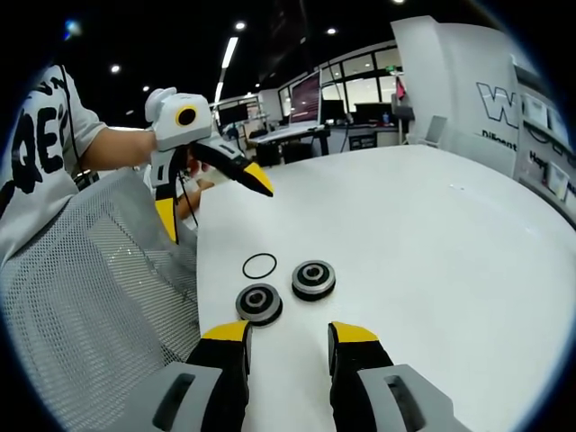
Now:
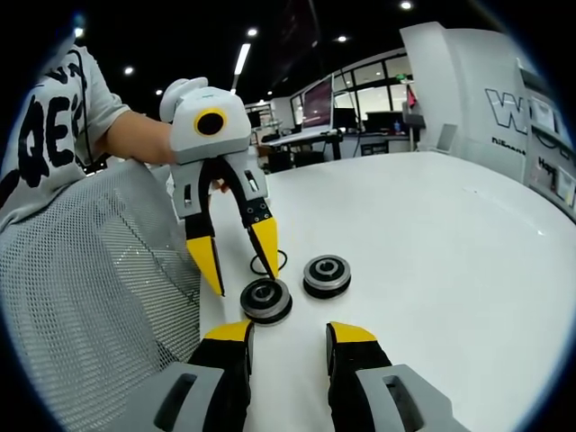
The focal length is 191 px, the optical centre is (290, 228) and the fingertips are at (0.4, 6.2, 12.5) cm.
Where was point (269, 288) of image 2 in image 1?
[261, 293]
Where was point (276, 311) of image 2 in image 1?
[268, 314]
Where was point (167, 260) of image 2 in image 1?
[160, 260]
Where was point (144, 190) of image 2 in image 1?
[134, 194]
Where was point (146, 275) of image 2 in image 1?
[140, 275]
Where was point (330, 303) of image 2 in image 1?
[318, 306]
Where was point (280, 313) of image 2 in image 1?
[272, 316]
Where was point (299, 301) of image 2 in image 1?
[289, 304]
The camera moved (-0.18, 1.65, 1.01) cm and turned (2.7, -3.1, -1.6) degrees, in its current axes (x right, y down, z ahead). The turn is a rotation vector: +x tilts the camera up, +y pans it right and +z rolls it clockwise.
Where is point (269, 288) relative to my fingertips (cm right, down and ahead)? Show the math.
Same point in image 1: (261, 293)
Lens distortion: too large to triangulate
Depth by eye ≈ 15.2 cm
Right of the camera ≈ -1.8 cm
Down from the camera ≈ 5.0 cm
Offset = (right, down, depth) - fingertips = (-1.8, 5.0, 15.2) - (0.4, 6.2, 12.5) = (-2.2, -1.2, 2.7) cm
Would the fingertips close on that exact spot? no
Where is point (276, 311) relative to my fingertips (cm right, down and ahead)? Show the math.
Same point in image 1: (268, 314)
Lens distortion: too large to triangulate
Depth by eye ≈ 13.4 cm
Right of the camera ≈ -1.1 cm
Down from the camera ≈ 6.2 cm
Offset = (right, down, depth) - fingertips = (-1.1, 6.2, 13.4) - (0.4, 6.2, 12.5) = (-1.5, 0.0, 0.9) cm
Would the fingertips close on that exact spot? maybe
